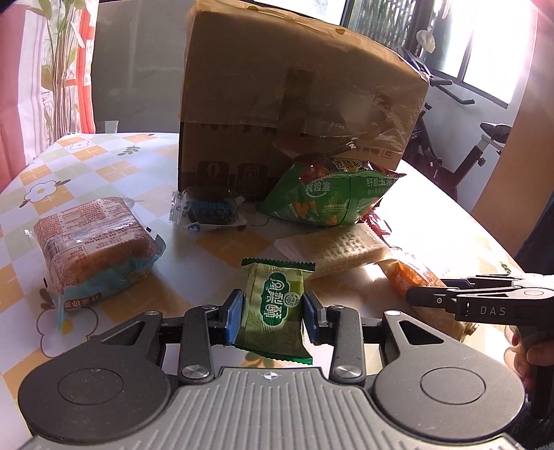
Say how much deeper the surface at 174,126 sits than the surface at 395,307. Measure in millimeters. Reply in plain English.
Answer:
Something like 1132 mm.
200 mm: is the surface at 65,292 farther than that from the camera?
Answer:
no
Now find how far the surface at 395,307 is from the surface at 174,126. Measure in millimeters. Reply in plain English.
Answer:
1500 mm or so.
77 mm — is the surface at 169,361 closer than that to the camera?
Answer:
no
